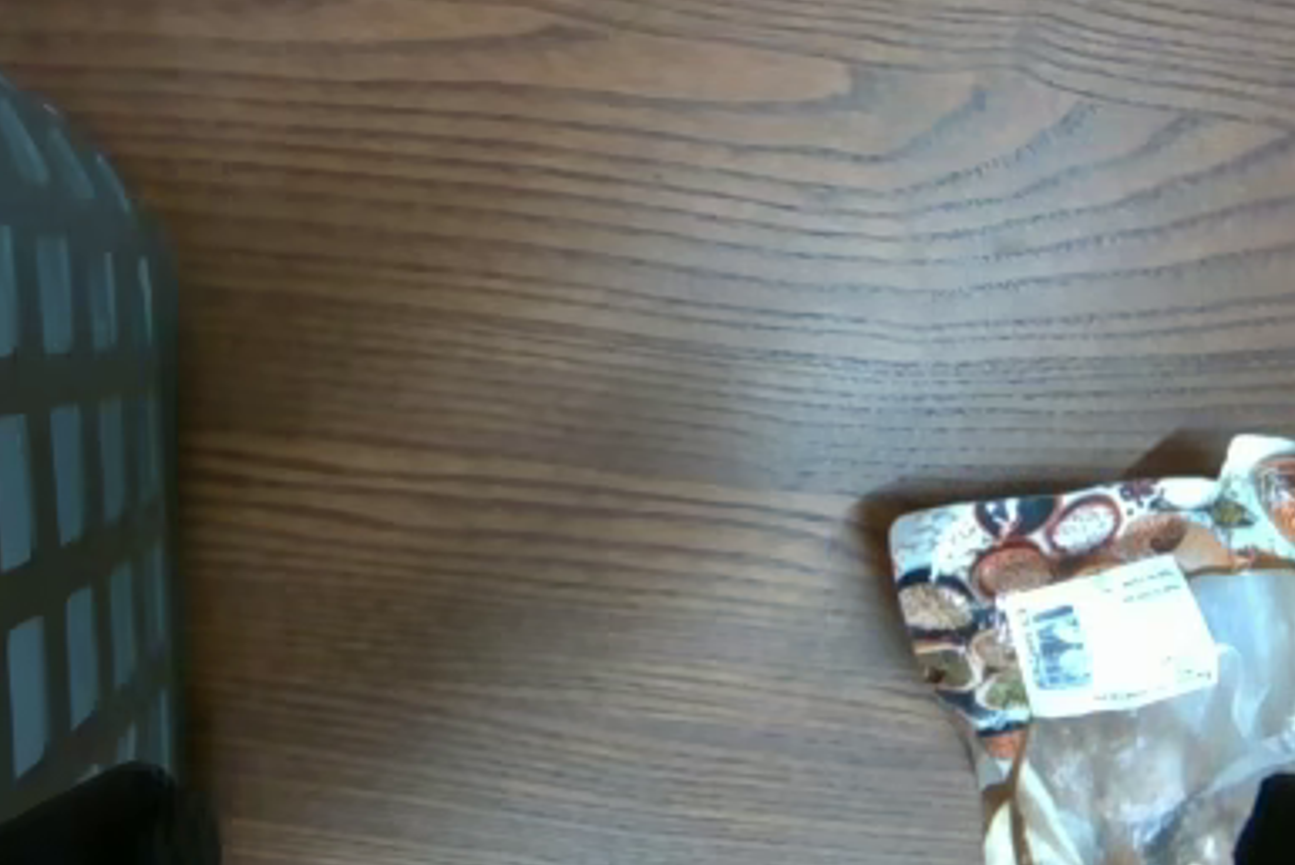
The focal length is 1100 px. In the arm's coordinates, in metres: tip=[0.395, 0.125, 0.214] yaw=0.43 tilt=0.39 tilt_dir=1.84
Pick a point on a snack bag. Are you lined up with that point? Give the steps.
Snack bag: pixel (1145, 617)
Where the gripper would land: (667, 494)
Error right in the image ≈ 0.125 m
Error up in the image ≈ -0.027 m
Image right, in the arm's axes = (cos(yaw), sin(yaw)) = (cos(0.43), sin(0.43)) = (0.909, 0.417)
Image up, in the arm's axes = (-sin(yaw), cos(yaw)) = (-0.417, 0.909)
Move = error right * image right + error up * image up = 0.125 * (0.909, 0.417) + (-0.027) * (-0.417, 0.909) = (0.125, 0.028) m
Goal = tip + move = (0.395, 0.125) + (0.125, 0.028) = (0.520, 0.153) m
Distance to move = sqrt(0.125^2 + 0.028^2) = 0.128 m
Lined up (within 0.02 m)? 0.128 >= 0.02, so no
